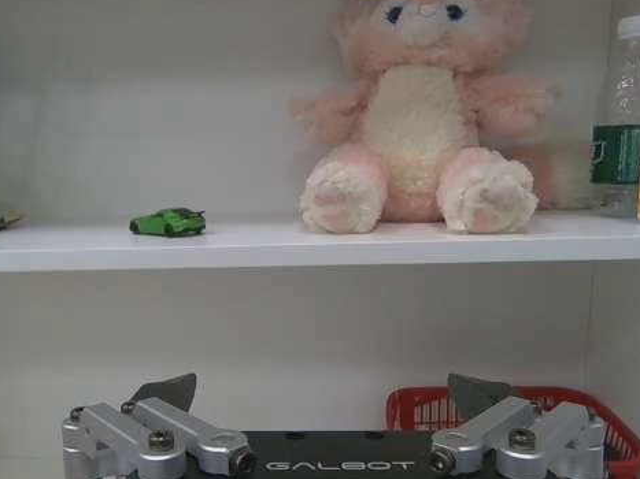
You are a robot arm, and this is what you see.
<question>From the camera's viewpoint, is the shelf located at (267, 247) closer in than the fluffy pink plush located at (424, 104)? Answer yes or no.</question>
<answer>Yes.</answer>
<question>Who's farther from the camera here, the surface at (362, 196) or the surface at (214, 404)?</question>
<answer>The surface at (214, 404) is more distant.</answer>
<question>At what distance from the camera does the surface at (273, 360) appear?</question>
<answer>Close to 702 mm.</answer>
<question>Find the distance between the shelf located at (267, 247) and the surface at (226, 335).</question>
<answer>About 302 mm.</answer>
<question>Depth reading at the surface at (226, 335)?</question>
<answer>It's roughly 699 mm from the lens.</answer>
<question>How far does the surface at (402, 381) lie from the point of view of this shot?</question>
<answer>699 mm from the camera.</answer>
<question>In this picture, how far from the camera is the surface at (302, 19)?</question>
<answer>Estimated at 630 mm.</answer>
